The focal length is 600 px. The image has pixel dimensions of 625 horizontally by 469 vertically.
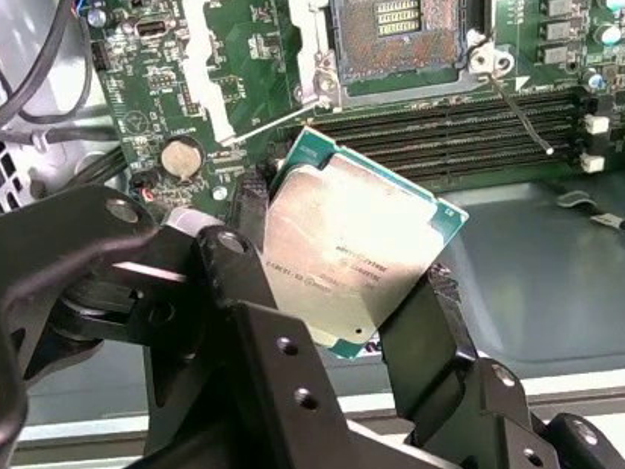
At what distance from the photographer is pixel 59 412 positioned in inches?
8.17

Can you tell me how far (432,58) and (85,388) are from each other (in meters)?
0.208

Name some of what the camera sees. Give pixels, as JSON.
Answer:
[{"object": "cpu cover", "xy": [195, 53]}, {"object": "thin wire locking lever", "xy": [522, 109]}]

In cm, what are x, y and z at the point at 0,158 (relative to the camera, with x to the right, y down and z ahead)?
(-16.1, -3.9, 30.7)

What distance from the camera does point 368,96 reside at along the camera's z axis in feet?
0.964

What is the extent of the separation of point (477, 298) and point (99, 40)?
20.6 centimetres

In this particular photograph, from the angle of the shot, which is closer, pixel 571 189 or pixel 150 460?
pixel 150 460

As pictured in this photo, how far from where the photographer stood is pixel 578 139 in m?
0.296

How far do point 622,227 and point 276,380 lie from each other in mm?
246

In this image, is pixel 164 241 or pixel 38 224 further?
pixel 164 241

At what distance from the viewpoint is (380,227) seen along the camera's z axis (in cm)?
14.4

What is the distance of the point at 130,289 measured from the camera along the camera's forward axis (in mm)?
103

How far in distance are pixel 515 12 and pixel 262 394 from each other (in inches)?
9.91

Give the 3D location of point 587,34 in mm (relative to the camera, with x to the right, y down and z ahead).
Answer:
(124, -90, 280)

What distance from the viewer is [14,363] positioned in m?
0.066

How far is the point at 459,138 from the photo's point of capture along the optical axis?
30.4 cm

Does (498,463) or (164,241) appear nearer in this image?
(498,463)

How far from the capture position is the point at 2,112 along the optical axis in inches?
8.86
